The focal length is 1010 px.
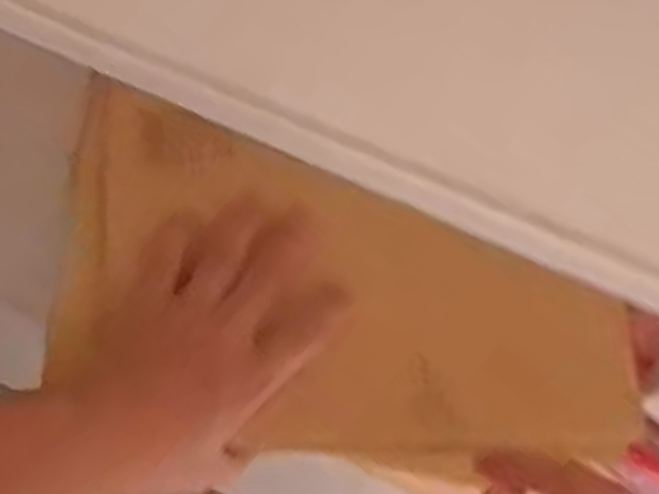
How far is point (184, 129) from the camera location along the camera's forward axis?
53.2 cm

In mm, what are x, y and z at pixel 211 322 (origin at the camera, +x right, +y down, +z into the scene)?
(-57, 36, 479)

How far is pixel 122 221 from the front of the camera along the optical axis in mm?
492

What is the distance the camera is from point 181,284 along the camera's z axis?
48.9cm

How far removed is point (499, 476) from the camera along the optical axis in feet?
1.421

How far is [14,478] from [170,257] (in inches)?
5.07

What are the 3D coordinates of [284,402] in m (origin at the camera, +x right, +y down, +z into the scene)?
(-0.025, 0.078, 0.524)

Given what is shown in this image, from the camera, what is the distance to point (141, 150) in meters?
0.513

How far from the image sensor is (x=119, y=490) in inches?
17.89

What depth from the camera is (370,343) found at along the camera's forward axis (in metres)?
0.531

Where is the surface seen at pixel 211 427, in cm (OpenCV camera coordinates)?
(-5.6, 8.3, 47.2)

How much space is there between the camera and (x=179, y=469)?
0.476m

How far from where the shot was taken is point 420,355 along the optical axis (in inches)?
20.96
